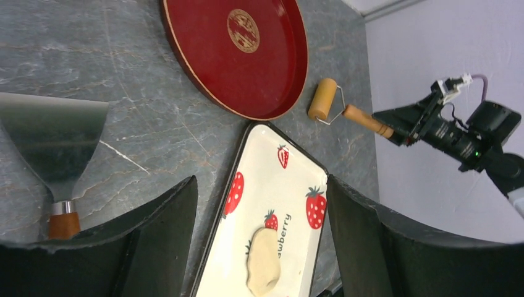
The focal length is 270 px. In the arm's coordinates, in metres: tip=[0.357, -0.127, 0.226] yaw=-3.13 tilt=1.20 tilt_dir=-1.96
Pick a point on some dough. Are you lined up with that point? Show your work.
Dough: pixel (262, 258)
Spot straight below the gripper: (127, 186)
Offset right in the picture ≈ 0.216 m
Offset up in the picture ≈ -0.114 m
Picture right, in the arm's axes = (cos(yaw), sin(yaw)) = (cos(-3.13), sin(-3.13)) = (-1.000, -0.012)
Picture up, in the arm's axes = (-sin(yaw), cos(yaw)) = (0.012, -1.000)
Move = offset right × picture right + offset up × picture up = 0.216 × (-1.000, -0.012) + (-0.114) × (0.012, -1.000) = (-0.217, 0.111) m
New position = tip + move = (0.357, -0.127) + (-0.217, 0.111) = (0.140, -0.016) m
Distance to move = √((-0.217)² + 0.111²) = 0.244 m
Lined up (within 0.02 m)? 0.244 ≥ 0.02, so no
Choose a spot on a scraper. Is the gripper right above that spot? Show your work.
Scraper: pixel (53, 126)
Spot straight below the gripper: (127, 186)
Offset right in the picture ≈ -0.072 m
Offset up in the picture ≈ 0.056 m
Picture right, in the arm's axes = (cos(yaw), sin(yaw)) = (cos(-3.13), sin(-3.13)) = (-1.000, -0.012)
Picture up, in the arm's axes = (-sin(yaw), cos(yaw)) = (0.012, -1.000)
Move = offset right × picture right + offset up × picture up = -0.072 × (-1.000, -0.012) + 0.056 × (0.012, -1.000) = (0.073, -0.055) m
New position = tip + move = (0.357, -0.127) + (0.073, -0.055) = (0.430, -0.182) m
Distance to move = √(0.073² + (-0.055)²) = 0.091 m
Lined up (within 0.02 m)? 0.091 ≥ 0.02, so no
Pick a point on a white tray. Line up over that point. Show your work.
White tray: pixel (274, 179)
Spot straight below the gripper: (127, 186)
Offset right in the picture ≈ 0.242 m
Offset up in the picture ≈ 0.014 m
Picture right, in the arm's axes = (cos(yaw), sin(yaw)) = (cos(-3.13), sin(-3.13)) = (-1.000, -0.012)
Picture up, in the arm's axes = (-sin(yaw), cos(yaw)) = (0.012, -1.000)
Move = offset right × picture right + offset up × picture up = 0.242 × (-1.000, -0.012) + 0.014 × (0.012, -1.000) = (-0.242, -0.017) m
New position = tip + move = (0.357, -0.127) + (-0.242, -0.017) = (0.115, -0.144) m
Distance to move = √((-0.242)² + (-0.017)²) = 0.243 m
Already lined up (within 0.02 m)? 0.243 ≥ 0.02, so no
